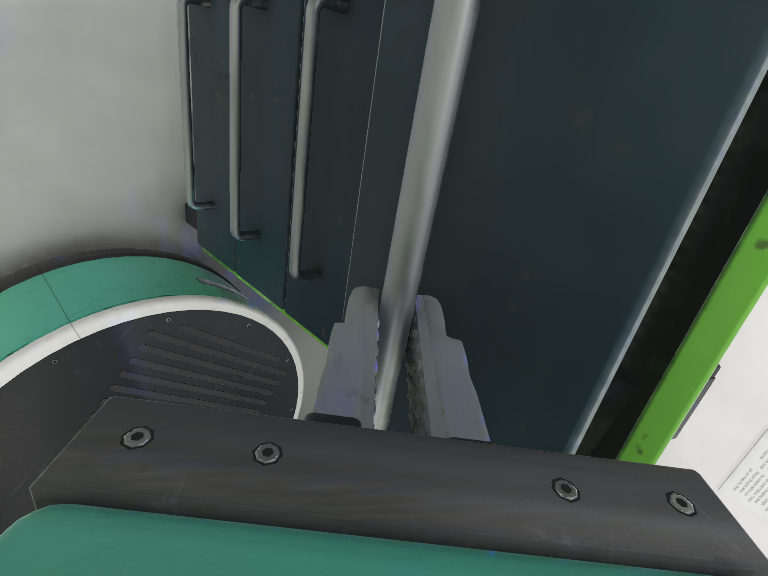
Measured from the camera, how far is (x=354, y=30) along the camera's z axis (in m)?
0.37

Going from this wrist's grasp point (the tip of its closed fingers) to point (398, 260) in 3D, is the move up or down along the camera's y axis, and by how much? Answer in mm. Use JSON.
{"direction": "up", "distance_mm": 19}

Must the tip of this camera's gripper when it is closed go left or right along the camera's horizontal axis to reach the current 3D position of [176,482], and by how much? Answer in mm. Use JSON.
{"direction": "left", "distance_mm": 34}

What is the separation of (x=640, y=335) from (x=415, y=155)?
475 millimetres

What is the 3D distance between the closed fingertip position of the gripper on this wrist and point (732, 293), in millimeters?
192

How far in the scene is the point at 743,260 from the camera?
217 mm

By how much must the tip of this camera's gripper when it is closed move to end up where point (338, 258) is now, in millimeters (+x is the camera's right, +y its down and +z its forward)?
(-53, -42, 288)

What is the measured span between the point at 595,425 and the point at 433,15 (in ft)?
1.41

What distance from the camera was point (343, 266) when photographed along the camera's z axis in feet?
1.47

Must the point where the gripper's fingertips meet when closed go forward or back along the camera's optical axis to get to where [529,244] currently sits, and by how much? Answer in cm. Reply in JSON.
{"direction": "back", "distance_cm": 2.1}

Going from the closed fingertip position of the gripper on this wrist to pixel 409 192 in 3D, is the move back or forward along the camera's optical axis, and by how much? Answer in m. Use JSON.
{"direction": "back", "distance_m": 0.040}

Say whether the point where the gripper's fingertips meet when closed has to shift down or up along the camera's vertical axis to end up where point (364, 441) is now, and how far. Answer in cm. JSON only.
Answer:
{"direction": "down", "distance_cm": 1.7}

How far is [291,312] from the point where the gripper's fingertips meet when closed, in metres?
0.40

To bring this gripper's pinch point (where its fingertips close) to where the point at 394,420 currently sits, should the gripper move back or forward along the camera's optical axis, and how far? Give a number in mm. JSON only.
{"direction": "forward", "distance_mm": 50}

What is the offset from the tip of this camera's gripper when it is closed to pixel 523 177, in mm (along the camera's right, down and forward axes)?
(43, -47, -25)

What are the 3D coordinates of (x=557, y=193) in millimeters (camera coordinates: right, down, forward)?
(55, -30, 133)

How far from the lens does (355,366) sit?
0.369 feet

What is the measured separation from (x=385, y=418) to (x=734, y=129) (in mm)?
139

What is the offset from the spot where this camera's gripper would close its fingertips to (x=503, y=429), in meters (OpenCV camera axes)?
(0.045, 0.047, 0.003)

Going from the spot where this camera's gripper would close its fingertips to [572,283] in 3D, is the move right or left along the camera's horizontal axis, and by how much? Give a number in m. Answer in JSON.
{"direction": "right", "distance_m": 0.058}
